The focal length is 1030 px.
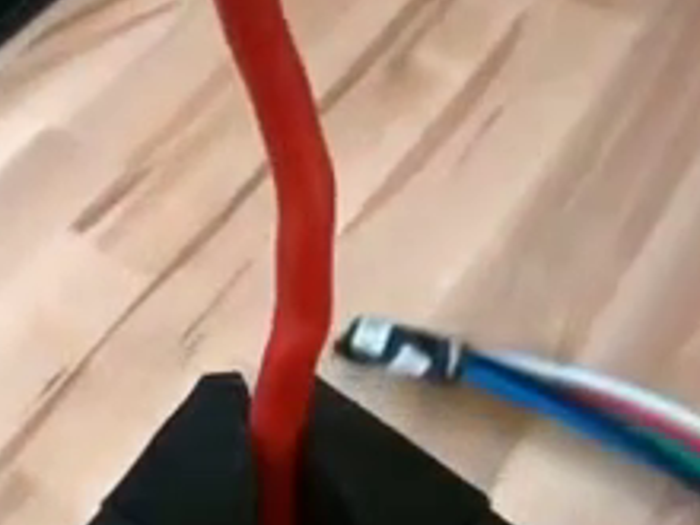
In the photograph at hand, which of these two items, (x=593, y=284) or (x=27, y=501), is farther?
(x=593, y=284)

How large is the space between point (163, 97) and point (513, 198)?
5.70 inches

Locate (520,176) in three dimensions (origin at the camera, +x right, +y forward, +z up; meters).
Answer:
(0.059, 0.393, 0.031)

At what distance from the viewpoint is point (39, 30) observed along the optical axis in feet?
1.467

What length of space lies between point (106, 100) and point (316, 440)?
13.98 inches

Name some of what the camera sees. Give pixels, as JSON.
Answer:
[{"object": "thin red cord", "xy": [303, 211]}]

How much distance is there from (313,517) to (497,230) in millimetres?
302

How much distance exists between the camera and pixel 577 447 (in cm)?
32.5

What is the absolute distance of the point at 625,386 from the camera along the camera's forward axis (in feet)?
1.076

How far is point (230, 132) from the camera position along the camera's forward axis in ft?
1.335

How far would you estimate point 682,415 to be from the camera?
1.061 ft

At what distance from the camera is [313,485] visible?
0.270 ft

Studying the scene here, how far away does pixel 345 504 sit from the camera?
0.076 m

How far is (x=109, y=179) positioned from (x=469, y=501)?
1.090 feet

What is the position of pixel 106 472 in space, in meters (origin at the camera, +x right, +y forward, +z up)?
(-0.076, 0.314, -0.066)

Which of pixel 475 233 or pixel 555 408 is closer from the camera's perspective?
pixel 555 408

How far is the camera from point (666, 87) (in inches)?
16.60
